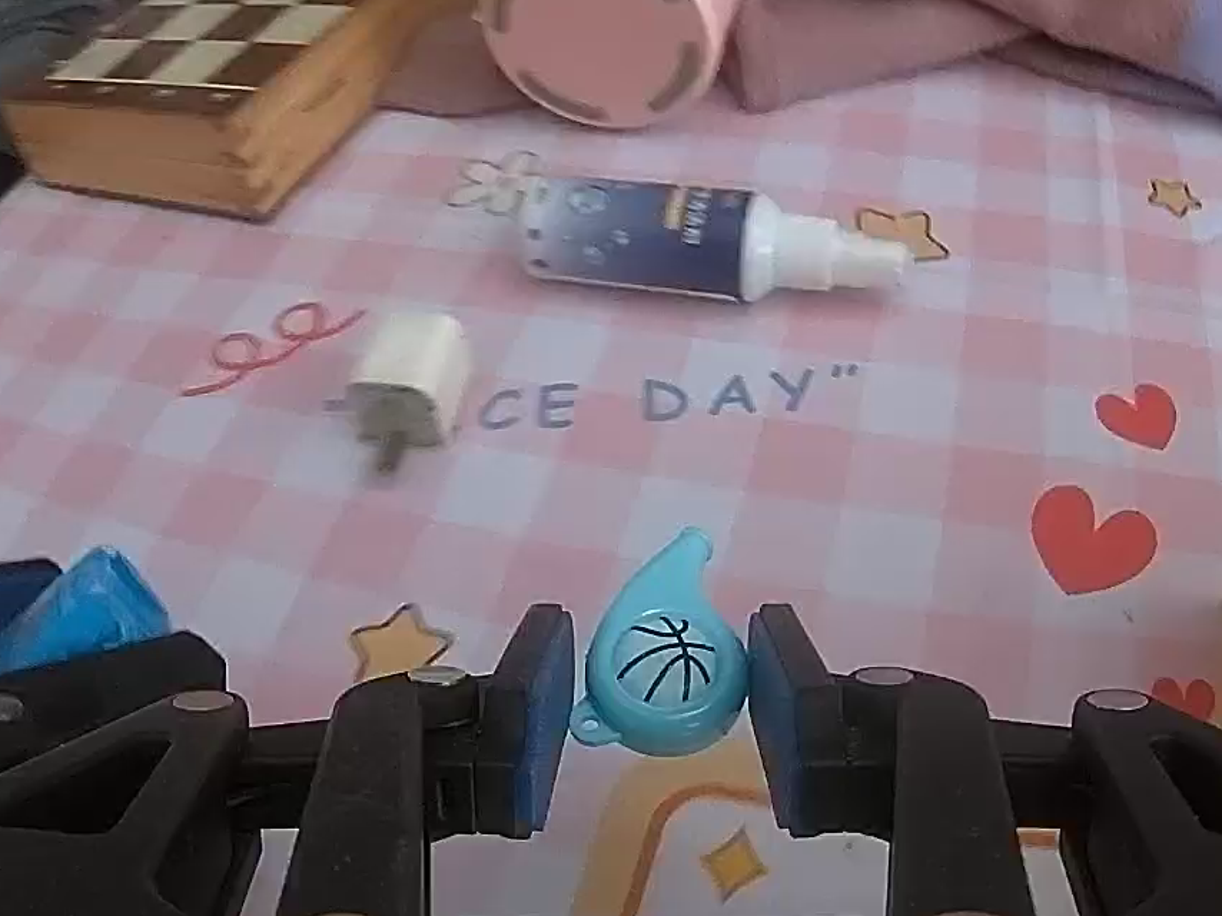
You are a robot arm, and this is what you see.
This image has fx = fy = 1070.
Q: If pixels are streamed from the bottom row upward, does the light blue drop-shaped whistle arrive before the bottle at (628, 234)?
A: yes
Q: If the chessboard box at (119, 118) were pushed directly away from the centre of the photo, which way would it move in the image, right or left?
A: left
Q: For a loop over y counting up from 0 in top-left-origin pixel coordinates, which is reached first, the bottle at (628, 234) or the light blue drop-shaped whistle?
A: the bottle
